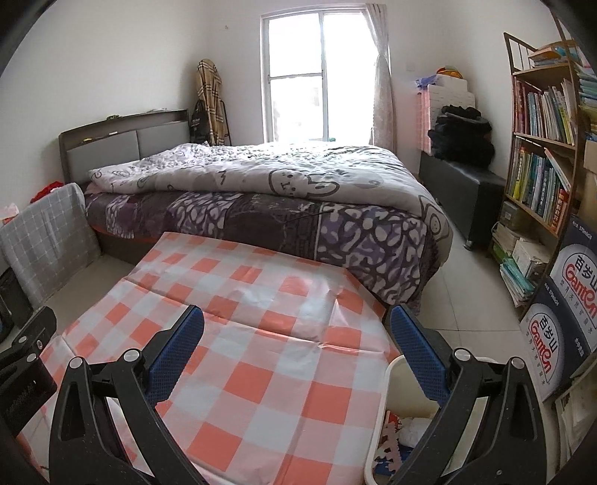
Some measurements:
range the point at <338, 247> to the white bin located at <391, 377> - 32.4 centimetres
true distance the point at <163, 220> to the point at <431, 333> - 81.7 centimetres
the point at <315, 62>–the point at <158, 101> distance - 173.5 centimetres
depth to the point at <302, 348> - 32.4 centimetres
